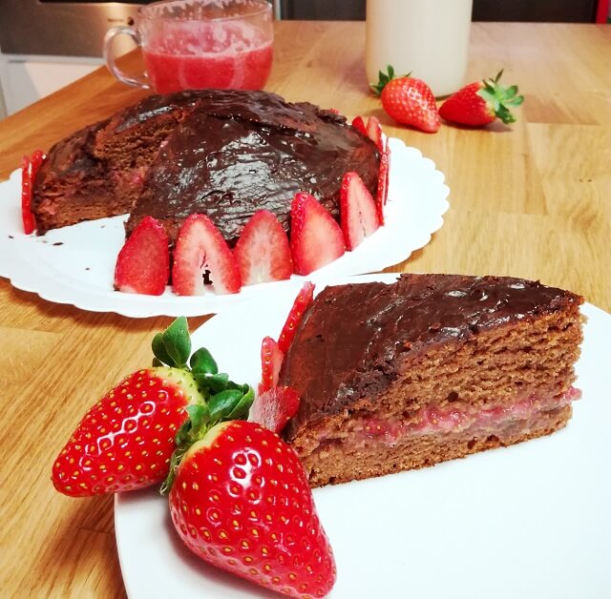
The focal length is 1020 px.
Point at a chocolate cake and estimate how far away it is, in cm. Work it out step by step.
Position in the image: (201, 161)
Edges: (35, 178), (373, 144)
Size in the image = √((373 − 35)² + (178 − 144)²) = 340 px
Actual size ≈ 17.1 cm
Depth = focal length × actual size / size in the image = 1020 × 17.1 / 340 = 51.3 cm
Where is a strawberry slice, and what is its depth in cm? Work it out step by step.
Position in the image: (313, 235)
Edges: (305, 193), (318, 268)
Size in the image = √((318 − 305)² + (268 − 193)²) = 76 px
Actual size ≈ 3.5 cm
Depth = focal length × actual size / size in the image = 1020 × 3.5 / 76 = 47.0 cm
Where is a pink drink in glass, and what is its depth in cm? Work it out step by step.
Position in the image: (209, 59)
Edges: (146, 64), (272, 54)
Size in the image = √((272 − 146)² + (64 − 54)²) = 126 px
Actual size ≈ 8.0 cm
Depth = focal length × actual size / size in the image = 1020 × 8.0 / 126 = 64.8 cm
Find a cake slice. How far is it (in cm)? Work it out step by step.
Position in the image: (428, 372)
Edges: (302, 401), (579, 335)
Size in the image = √((579 − 302)² + (401 − 335)²) = 285 px
Actual size ≈ 10.4 cm
Depth = focal length × actual size / size in the image = 1020 × 10.4 / 285 = 37.2 cm
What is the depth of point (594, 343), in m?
0.395
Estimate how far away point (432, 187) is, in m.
0.545
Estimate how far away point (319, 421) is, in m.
0.356
